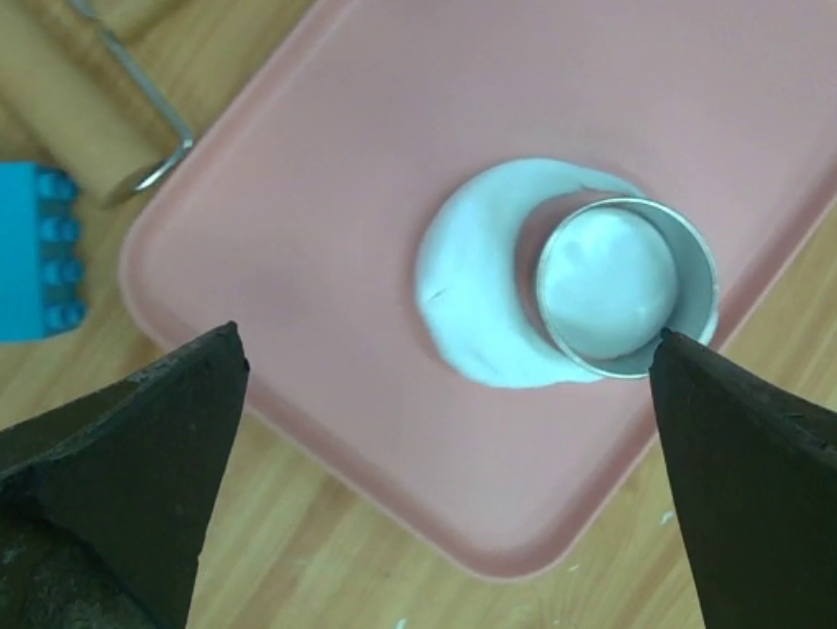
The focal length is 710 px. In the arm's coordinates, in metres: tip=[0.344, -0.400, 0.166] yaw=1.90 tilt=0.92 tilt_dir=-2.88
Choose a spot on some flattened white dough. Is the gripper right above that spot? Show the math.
Flattened white dough: pixel (478, 278)
Where the gripper would land: (420, 313)
Error right in the picture ≈ 0.023 m
Error up in the picture ≈ 0.013 m
Picture right, in the arm's axes = (cos(yaw), sin(yaw)) = (cos(1.90), sin(1.90)) = (-0.323, 0.946)
Picture up, in the arm's axes = (-sin(yaw), cos(yaw)) = (-0.946, -0.323)
Move = error right × picture right + error up × picture up = 0.023 × (-0.323, 0.946) + 0.013 × (-0.946, -0.323) = (-0.020, 0.018) m
Goal = tip + move = (0.344, -0.400) + (-0.020, 0.018) = (0.324, -0.382) m
Distance to move = √((-0.020)² + 0.018²) = 0.027 m
Lined up (within 0.02 m)? 0.027 ≥ 0.02, so no
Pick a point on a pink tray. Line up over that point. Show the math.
Pink tray: pixel (731, 73)
Where the gripper would land: (420, 313)
Error right in the picture ≈ 0.135 m
Error up in the picture ≈ 0.105 m
Picture right, in the arm's axes = (cos(yaw), sin(yaw)) = (cos(1.90), sin(1.90)) = (-0.323, 0.946)
Picture up, in the arm's axes = (-sin(yaw), cos(yaw)) = (-0.946, -0.323)
Move = error right × picture right + error up × picture up = 0.135 × (-0.323, 0.946) + 0.105 × (-0.946, -0.323) = (-0.143, 0.094) m
Goal = tip + move = (0.344, -0.400) + (-0.143, 0.094) = (0.201, -0.306) m
Distance to move = √((-0.143)² + 0.094²) = 0.171 m
Lined up before the move (within 0.02 m)? 0.171 ≥ 0.02, so no
